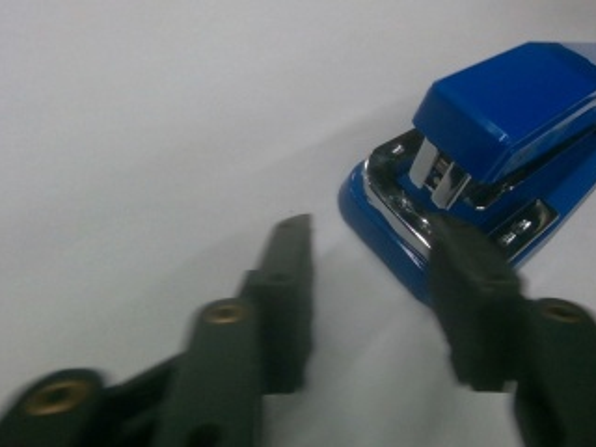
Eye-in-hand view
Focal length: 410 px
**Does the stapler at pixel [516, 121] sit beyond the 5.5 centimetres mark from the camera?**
Yep.

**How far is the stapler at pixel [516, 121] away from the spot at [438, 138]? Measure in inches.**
0.7 inches.

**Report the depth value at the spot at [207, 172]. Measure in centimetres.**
13.6 centimetres.

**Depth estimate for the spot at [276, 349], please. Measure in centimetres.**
7.2 centimetres.

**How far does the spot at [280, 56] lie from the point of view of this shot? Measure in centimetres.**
17.6 centimetres.

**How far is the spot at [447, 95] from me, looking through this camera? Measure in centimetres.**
8.5 centimetres.

